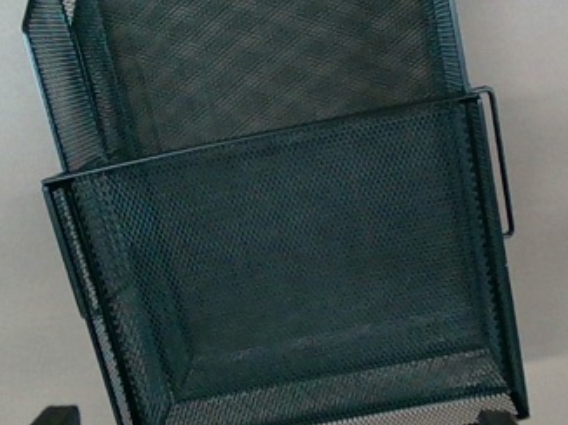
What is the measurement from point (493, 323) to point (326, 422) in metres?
0.125

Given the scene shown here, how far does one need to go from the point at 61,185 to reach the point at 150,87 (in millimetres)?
151

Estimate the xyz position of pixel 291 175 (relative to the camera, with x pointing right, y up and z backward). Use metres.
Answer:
(0.007, 0.030, -0.527)

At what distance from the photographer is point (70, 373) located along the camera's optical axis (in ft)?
1.916

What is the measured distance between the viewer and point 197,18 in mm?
503

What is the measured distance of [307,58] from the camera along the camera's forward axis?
506 millimetres

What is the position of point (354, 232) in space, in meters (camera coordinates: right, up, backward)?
(0.056, -0.016, -0.534)

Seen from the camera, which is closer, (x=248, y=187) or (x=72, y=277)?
(x=72, y=277)

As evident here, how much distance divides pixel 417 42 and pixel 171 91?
0.625 ft

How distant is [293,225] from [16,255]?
22.6cm

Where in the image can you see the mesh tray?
(291, 267)

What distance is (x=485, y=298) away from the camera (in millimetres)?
450

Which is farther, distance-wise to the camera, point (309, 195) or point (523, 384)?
point (309, 195)

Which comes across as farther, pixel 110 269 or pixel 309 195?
pixel 309 195

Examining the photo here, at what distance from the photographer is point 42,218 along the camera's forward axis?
551mm

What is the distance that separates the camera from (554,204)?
0.519 meters

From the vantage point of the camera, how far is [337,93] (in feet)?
1.676

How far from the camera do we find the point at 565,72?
49.3cm
